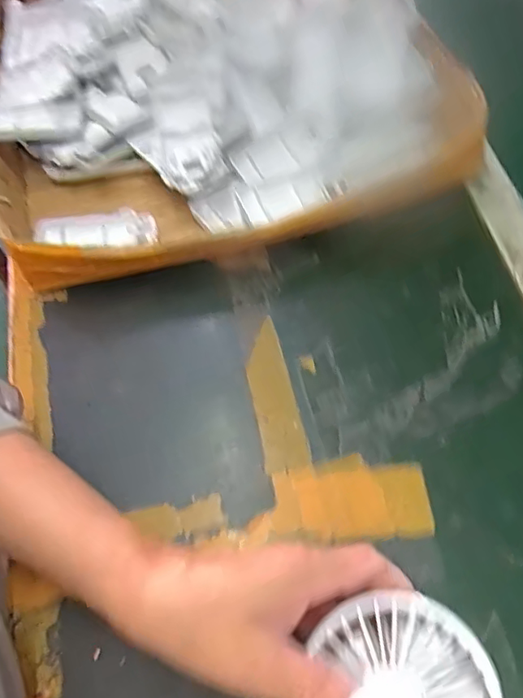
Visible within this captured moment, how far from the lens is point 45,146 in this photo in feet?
1.65

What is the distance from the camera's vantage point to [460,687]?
231mm

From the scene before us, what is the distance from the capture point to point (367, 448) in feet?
1.30

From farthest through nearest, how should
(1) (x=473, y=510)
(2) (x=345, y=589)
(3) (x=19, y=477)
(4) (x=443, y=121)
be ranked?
(4) (x=443, y=121), (1) (x=473, y=510), (3) (x=19, y=477), (2) (x=345, y=589)

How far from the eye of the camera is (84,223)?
1.619 ft

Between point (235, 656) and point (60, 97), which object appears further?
point (60, 97)

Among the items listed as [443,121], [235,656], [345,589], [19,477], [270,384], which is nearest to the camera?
[235,656]

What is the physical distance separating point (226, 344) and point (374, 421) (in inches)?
5.02

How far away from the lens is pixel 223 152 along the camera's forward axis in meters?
0.48

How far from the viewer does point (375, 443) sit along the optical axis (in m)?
0.40

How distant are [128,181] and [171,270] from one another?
9.8 centimetres

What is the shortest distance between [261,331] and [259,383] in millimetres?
44

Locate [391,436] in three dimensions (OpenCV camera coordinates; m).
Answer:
(0.092, 0.062, 0.399)

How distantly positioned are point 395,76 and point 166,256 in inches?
10.27

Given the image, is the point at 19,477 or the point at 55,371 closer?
the point at 19,477

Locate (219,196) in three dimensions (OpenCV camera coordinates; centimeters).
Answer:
(-3.3, -12.5, 48.2)

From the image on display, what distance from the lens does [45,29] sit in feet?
1.66

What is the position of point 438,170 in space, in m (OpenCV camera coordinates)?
(0.148, -0.148, 0.472)

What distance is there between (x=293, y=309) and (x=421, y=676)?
0.28 meters

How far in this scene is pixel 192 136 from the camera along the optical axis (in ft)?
1.55

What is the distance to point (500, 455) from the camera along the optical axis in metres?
0.38

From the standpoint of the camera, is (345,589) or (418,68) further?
(418,68)

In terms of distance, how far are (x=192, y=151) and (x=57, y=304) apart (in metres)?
0.16
